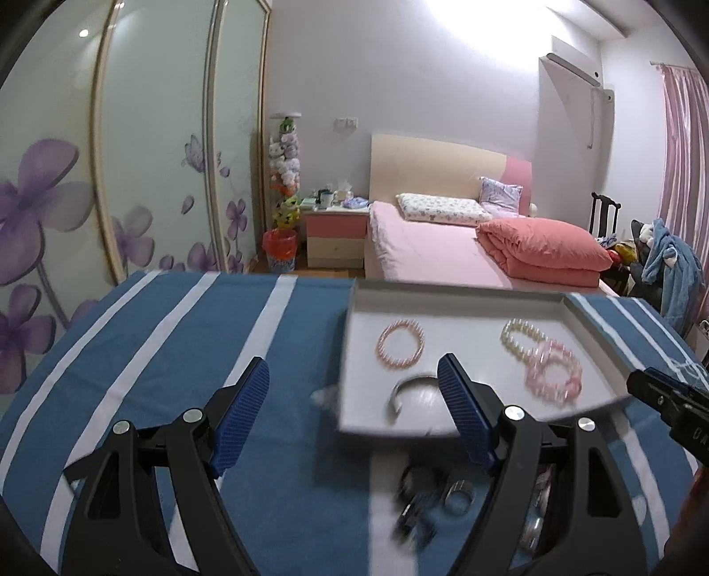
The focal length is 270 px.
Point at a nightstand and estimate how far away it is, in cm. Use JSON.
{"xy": [336, 232], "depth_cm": 194.1}
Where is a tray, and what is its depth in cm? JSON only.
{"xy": [461, 321], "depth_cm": 31.7}
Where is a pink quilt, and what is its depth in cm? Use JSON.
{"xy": [426, 253], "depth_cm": 130.3}
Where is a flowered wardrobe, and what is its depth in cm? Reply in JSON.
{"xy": [181, 184], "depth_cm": 99.9}
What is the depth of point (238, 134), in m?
1.463
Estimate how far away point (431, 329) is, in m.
0.302
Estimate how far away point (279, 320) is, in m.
0.308
